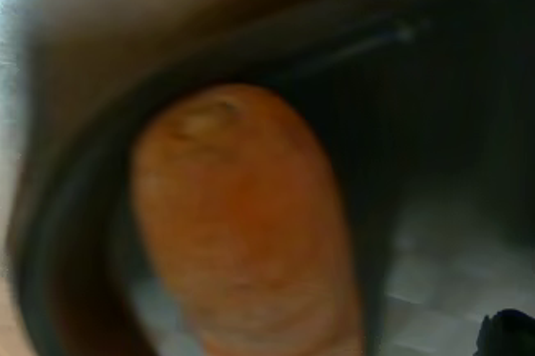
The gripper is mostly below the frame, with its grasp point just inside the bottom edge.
distance from fingertips to the carrot near (235, 196): 0.032 m.
end effector advance needed to reach the black tray near (447, 64): 0.018 m.
offset from gripper axis to the black tray near (447, 64): Right by 0.038 m, up by 0.046 m.
